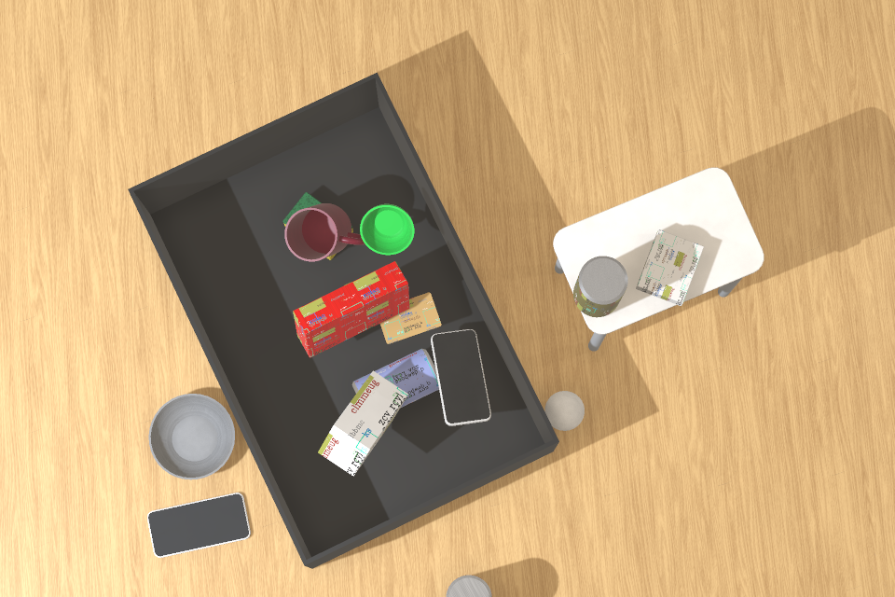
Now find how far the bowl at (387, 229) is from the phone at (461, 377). 0.24 m
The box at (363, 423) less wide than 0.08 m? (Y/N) Y
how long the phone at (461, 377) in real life 0.14 m
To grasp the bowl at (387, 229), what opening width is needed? 0.08 m
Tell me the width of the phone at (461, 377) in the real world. 0.07 m
